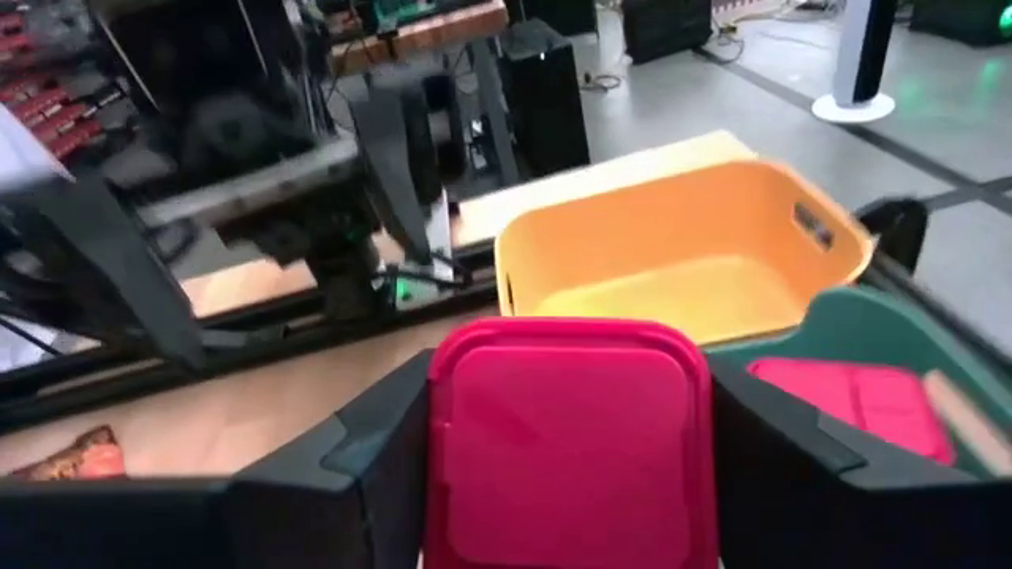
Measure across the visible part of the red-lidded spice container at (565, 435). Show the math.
Real size ≈ 4.6 cm
Edges: (429, 443), (712, 443)
Size in pixels = 712 - 429 = 283 px
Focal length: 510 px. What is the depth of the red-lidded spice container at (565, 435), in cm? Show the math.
Depth = focal length * real size / size in pixels = 510 * 4.6 / 283 = 8.3 cm
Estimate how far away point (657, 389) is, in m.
0.081
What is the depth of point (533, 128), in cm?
206.5
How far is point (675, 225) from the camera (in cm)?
39.8
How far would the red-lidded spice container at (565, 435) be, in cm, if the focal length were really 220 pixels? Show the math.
Depth = focal length * real size / size in pixels = 220 * 4.6 / 283 = 3.6 cm
